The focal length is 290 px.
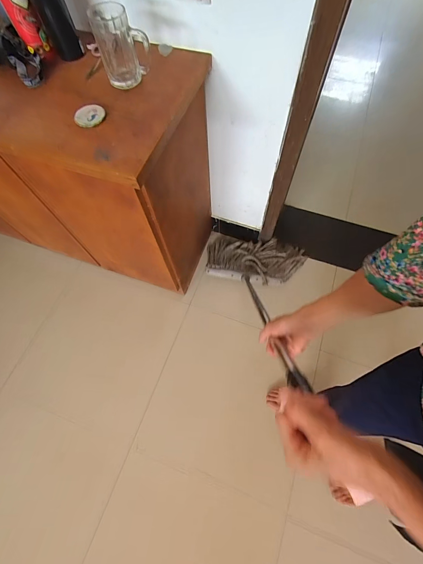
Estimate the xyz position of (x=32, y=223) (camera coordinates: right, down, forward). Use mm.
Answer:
(-725, -243, 1153)

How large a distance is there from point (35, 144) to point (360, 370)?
4.533 ft

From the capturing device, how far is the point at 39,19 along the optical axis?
63.9 cm

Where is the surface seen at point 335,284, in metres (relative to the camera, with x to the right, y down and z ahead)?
(0.655, 0.006, 1.494)

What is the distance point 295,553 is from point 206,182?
4.867 feet

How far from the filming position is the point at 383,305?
42.0 centimetres

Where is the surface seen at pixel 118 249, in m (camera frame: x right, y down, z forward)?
(-0.343, -0.126, 1.052)

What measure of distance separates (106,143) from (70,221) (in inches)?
18.13

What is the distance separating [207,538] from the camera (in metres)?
1.109

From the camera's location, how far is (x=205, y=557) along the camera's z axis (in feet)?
3.591

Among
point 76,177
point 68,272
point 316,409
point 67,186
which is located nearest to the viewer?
point 316,409

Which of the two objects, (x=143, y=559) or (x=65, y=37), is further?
(x=143, y=559)

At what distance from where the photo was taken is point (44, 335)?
1.642 meters

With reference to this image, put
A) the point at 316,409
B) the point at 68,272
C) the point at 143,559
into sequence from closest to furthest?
the point at 316,409 → the point at 143,559 → the point at 68,272

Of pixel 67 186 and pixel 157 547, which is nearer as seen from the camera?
pixel 67 186

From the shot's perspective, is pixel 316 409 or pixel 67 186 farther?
pixel 67 186

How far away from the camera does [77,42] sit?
692 millimetres

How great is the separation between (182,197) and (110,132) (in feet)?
1.355

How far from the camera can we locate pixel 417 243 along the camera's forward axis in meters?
0.333

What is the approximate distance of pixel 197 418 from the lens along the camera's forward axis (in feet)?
4.110

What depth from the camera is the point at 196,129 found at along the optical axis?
875mm

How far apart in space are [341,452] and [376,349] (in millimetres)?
1135

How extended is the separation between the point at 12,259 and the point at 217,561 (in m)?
1.751
